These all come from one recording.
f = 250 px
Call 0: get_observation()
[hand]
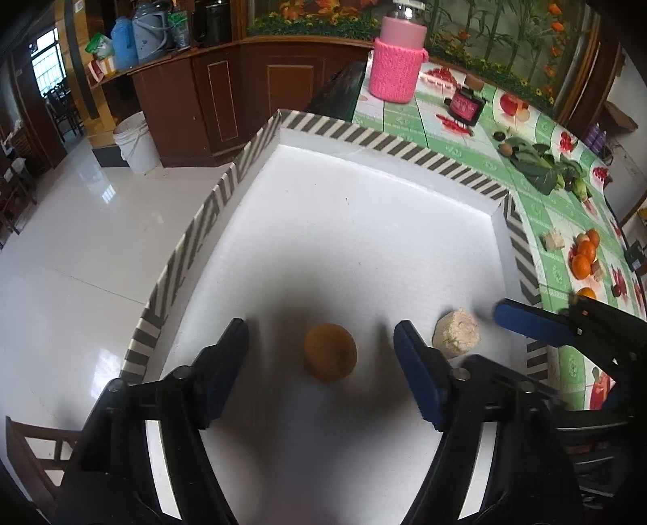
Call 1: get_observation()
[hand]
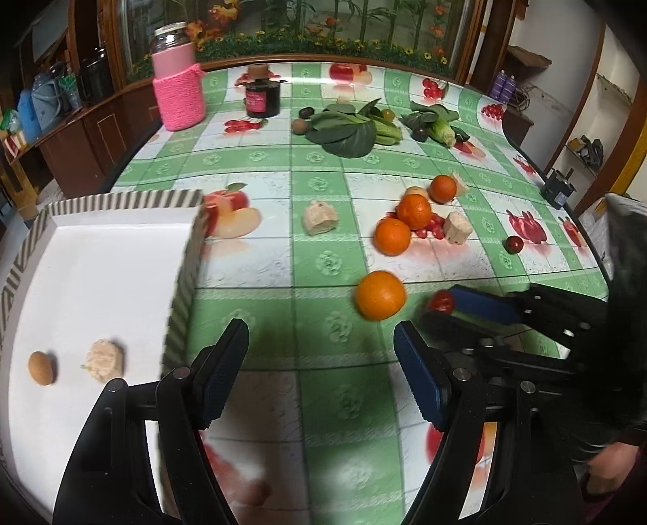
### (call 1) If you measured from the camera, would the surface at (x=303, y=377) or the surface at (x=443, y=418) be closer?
The surface at (x=443, y=418)

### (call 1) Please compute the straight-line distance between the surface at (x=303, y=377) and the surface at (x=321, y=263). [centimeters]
8.7 centimeters

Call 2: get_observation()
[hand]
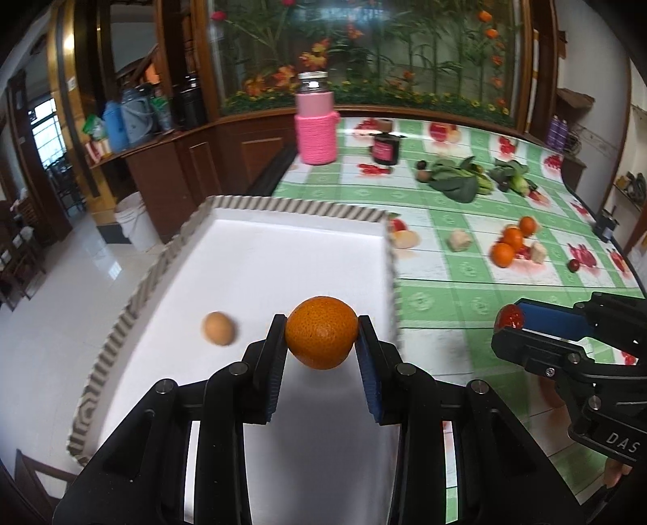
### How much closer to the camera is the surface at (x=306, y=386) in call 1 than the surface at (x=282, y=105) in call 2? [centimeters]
95.0 centimeters

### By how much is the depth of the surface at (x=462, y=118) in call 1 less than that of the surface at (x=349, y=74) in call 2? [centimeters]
57.0 centimeters

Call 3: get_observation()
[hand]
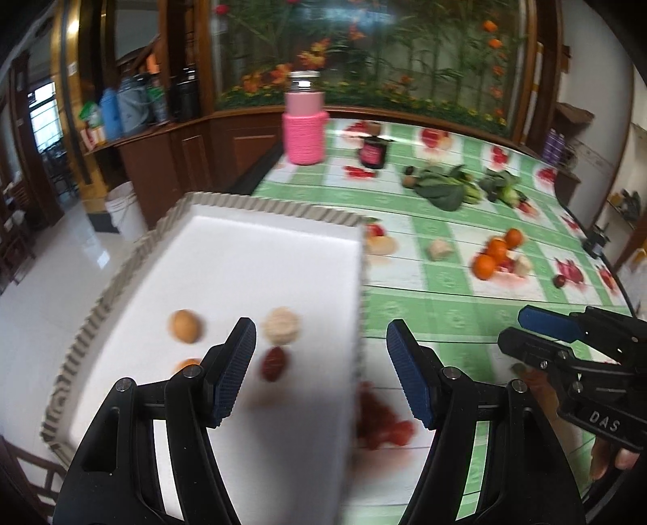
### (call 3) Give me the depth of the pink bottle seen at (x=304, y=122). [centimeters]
39.2 centimeters

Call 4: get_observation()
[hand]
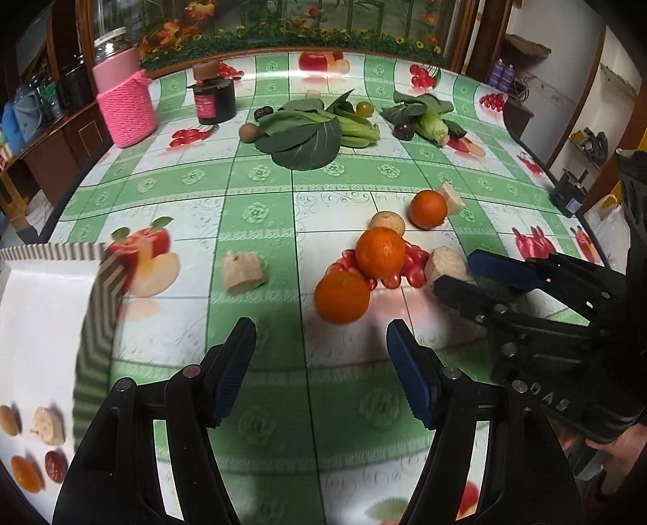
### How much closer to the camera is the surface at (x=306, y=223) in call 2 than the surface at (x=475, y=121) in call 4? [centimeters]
8.3 centimeters

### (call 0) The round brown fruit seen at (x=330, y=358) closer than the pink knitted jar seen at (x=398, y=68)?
Yes

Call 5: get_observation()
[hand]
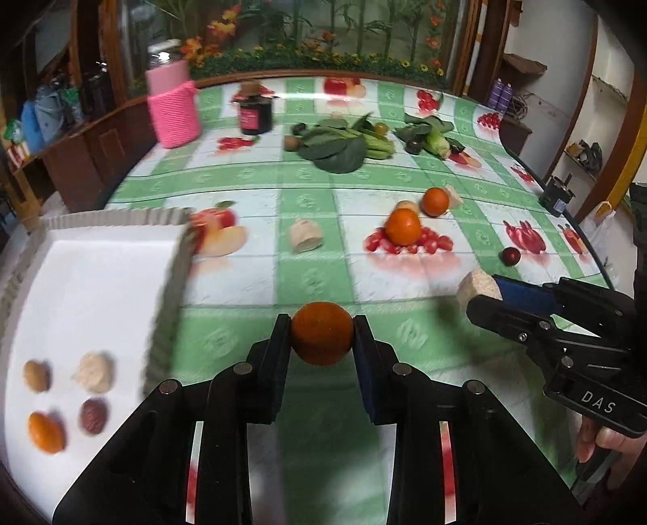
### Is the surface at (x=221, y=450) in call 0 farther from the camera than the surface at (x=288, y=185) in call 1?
No

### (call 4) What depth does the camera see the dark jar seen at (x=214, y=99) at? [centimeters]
24.7 centimeters

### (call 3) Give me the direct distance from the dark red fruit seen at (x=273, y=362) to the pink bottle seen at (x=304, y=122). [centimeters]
39.5 centimeters

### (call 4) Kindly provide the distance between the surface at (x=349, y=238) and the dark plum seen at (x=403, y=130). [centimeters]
19.2 centimeters

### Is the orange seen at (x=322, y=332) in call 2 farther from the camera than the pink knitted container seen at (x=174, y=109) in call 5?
No

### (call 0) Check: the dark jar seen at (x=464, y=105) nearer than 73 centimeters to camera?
Yes

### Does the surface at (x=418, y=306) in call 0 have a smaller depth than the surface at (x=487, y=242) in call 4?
Yes

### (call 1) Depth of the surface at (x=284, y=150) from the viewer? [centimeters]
28.2 centimeters

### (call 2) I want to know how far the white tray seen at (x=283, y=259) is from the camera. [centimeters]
26.2 centimeters

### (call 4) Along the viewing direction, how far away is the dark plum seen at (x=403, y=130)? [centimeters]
26.9 centimeters

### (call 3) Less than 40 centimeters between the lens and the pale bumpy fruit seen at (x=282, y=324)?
Yes

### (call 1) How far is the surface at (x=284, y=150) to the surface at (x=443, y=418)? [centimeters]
30.2 centimeters

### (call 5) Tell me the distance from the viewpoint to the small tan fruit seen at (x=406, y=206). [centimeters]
22.0 centimeters

